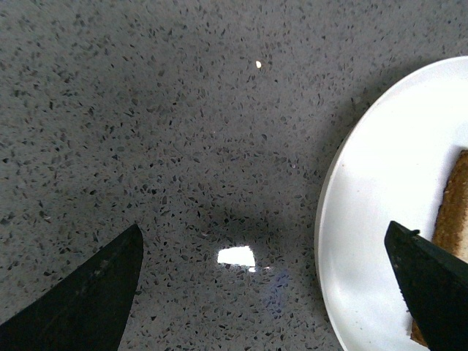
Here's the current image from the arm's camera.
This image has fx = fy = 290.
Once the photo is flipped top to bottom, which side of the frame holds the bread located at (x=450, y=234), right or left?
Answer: right
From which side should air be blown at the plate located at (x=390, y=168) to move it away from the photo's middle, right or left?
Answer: left
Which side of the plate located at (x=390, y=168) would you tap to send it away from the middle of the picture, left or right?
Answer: left
